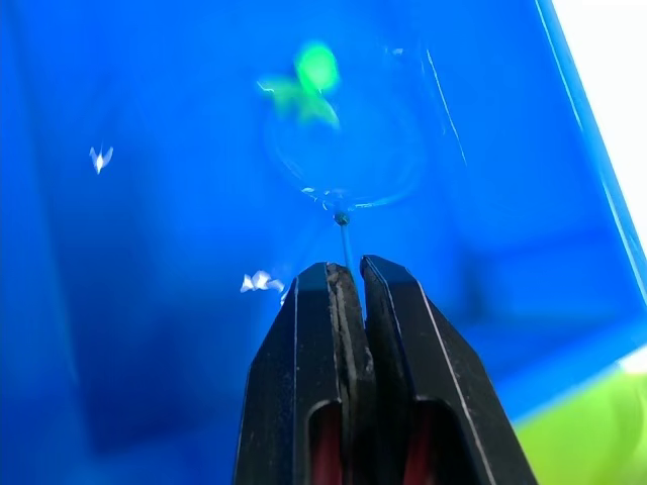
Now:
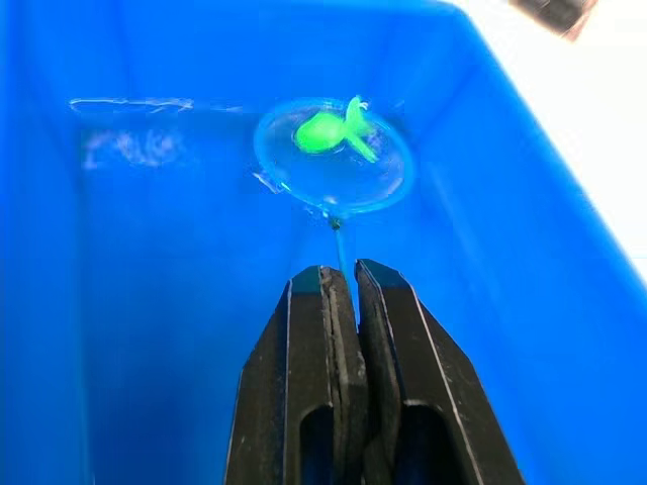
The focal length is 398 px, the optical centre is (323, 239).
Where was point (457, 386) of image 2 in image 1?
on the gripper
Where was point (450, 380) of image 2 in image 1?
on the gripper
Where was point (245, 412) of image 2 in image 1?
on the gripper
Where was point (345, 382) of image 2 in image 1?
on the gripper
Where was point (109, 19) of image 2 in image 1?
out of view
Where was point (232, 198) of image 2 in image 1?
out of view
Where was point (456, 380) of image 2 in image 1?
on the gripper
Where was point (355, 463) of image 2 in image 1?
on the gripper
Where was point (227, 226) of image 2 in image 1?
out of view
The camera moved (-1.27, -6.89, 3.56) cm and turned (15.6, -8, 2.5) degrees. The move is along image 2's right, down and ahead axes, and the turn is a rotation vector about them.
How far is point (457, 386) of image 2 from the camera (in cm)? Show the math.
Match in image 1: it moves with the camera, so can't triangulate
Depth by eye ≈ 5.9 cm
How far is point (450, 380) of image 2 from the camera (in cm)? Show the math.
Match in image 1: it moves with the camera, so can't triangulate
Depth by eye ≈ 6.0 cm
